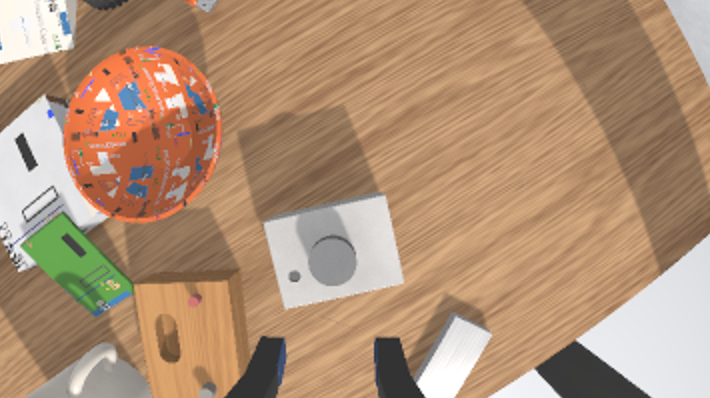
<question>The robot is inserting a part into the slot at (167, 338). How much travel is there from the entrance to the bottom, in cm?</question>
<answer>1.4</answer>
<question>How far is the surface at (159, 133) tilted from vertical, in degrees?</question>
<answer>90</answer>
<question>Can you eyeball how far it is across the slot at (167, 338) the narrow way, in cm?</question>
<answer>1.6</answer>
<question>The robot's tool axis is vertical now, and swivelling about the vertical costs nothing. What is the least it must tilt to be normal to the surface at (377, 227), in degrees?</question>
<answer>0</answer>
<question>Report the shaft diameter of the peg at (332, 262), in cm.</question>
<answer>2.8</answer>
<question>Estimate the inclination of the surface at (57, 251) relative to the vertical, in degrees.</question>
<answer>59</answer>
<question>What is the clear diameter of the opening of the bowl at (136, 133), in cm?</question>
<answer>10.6</answer>
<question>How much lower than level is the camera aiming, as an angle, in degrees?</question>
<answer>87</answer>
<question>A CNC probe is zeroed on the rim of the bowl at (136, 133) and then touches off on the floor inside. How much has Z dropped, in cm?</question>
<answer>5.0</answer>
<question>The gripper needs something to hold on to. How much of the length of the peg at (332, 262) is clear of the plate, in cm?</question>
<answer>1.6</answer>
